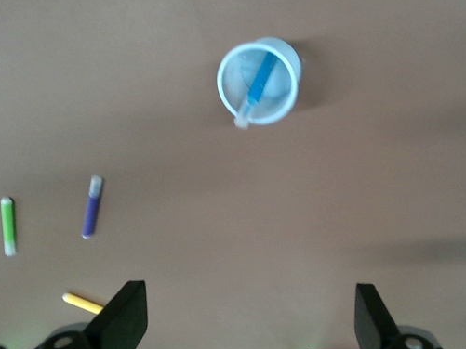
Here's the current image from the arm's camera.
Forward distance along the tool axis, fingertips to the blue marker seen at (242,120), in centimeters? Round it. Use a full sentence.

In the pointing direction, the distance still to close between the jaws and the blue marker seen at (242,120) is 26 centimeters.

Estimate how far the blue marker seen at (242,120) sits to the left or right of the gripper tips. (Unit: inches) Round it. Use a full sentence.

To line the gripper up with the blue marker seen at (242,120), it needs to move 1 inch to the left.

